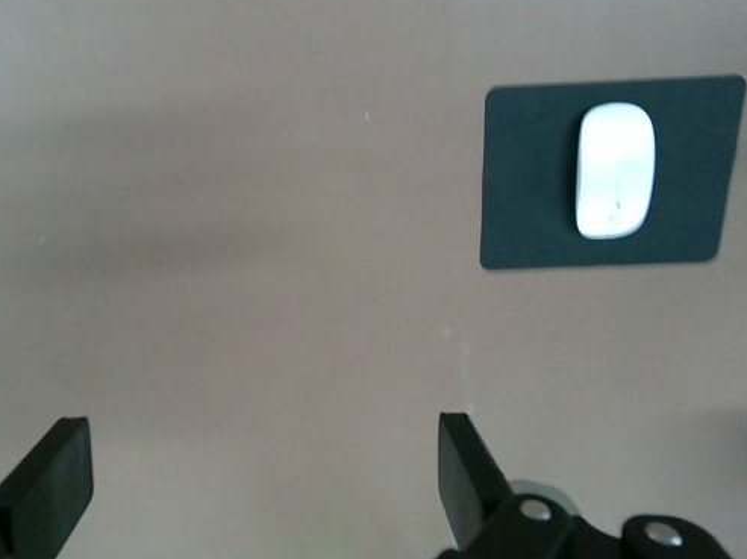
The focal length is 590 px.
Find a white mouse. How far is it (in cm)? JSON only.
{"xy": [618, 147], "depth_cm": 46.5}
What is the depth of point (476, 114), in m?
0.477
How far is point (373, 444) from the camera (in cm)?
58.0
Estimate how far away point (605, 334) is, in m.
0.535
